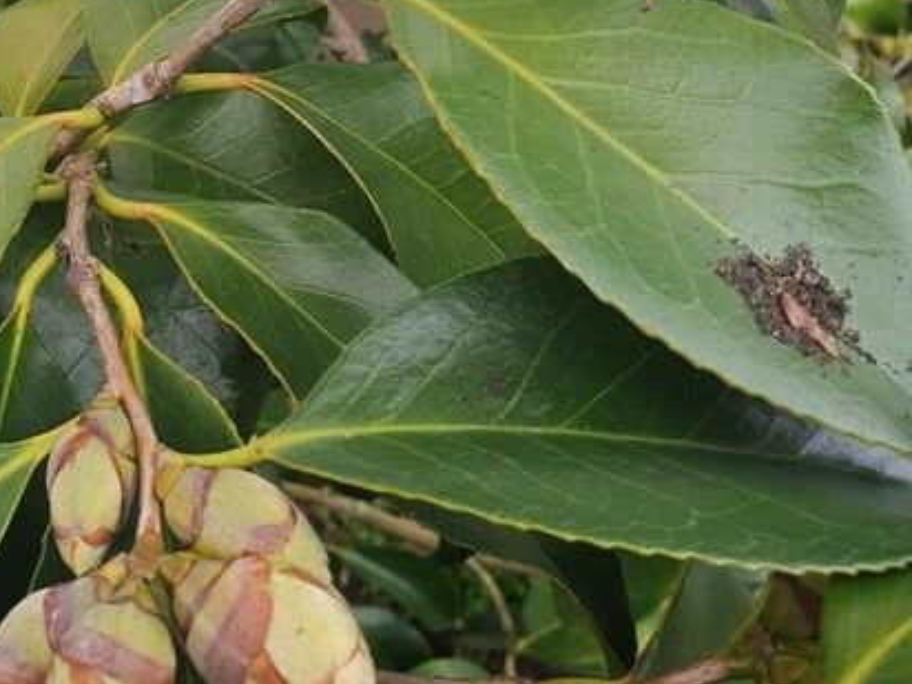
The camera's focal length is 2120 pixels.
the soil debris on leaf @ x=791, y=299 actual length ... 2.0 cm
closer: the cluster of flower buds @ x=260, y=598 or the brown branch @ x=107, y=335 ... the cluster of flower buds
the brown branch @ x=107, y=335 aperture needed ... 0.3 cm
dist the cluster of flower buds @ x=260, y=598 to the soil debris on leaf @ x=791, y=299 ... 7.7 cm
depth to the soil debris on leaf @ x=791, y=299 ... 26.8 cm
